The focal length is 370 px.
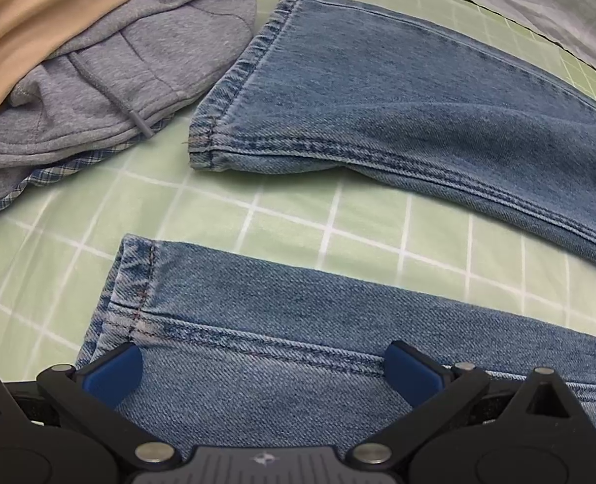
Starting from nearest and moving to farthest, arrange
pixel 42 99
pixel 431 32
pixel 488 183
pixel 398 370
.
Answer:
1. pixel 398 370
2. pixel 42 99
3. pixel 488 183
4. pixel 431 32

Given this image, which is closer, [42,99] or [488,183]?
[42,99]

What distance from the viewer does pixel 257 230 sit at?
0.173m

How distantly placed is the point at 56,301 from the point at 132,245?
5.2 cm

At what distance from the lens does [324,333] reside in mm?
150

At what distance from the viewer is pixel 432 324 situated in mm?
151

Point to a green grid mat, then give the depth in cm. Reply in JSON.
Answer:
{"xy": [263, 215], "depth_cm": 17.7}

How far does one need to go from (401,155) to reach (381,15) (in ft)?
0.513

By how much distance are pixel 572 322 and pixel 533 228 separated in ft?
0.200

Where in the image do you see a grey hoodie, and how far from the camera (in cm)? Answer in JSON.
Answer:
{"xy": [146, 63], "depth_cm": 19.3}

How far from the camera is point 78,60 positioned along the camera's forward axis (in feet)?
0.551

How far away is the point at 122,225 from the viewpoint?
0.547ft

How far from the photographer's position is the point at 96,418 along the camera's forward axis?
0.211 ft

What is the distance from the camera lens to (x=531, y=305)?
0.171 meters

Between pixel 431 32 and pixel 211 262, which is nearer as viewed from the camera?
pixel 211 262

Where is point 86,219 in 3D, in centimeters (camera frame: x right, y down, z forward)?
(-10.8, -1.3, 16.7)

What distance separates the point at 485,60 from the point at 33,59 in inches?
12.86

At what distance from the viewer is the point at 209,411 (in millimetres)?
129

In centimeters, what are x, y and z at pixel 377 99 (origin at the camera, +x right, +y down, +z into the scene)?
(5.1, -8.9, 21.6)
